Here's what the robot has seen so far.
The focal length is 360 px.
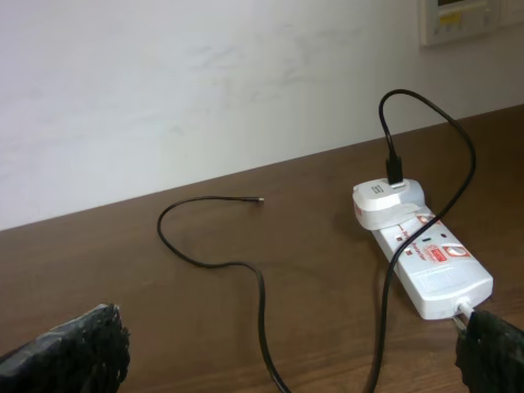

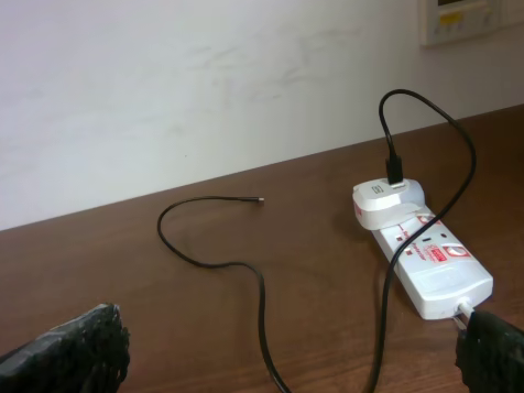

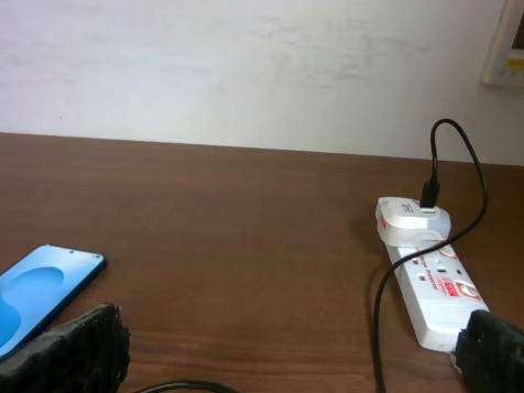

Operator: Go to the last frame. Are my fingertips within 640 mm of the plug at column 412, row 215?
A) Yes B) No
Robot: A
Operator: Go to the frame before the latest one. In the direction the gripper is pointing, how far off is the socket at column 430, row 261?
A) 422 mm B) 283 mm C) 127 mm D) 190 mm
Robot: D
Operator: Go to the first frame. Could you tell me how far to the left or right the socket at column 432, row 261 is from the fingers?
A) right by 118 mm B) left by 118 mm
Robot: A
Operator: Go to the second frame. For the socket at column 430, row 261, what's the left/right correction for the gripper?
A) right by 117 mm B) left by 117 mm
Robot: A
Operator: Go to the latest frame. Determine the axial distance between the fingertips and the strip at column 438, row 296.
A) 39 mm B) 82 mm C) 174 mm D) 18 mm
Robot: C
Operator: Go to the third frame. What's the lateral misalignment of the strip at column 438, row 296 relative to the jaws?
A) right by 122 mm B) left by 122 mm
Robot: A
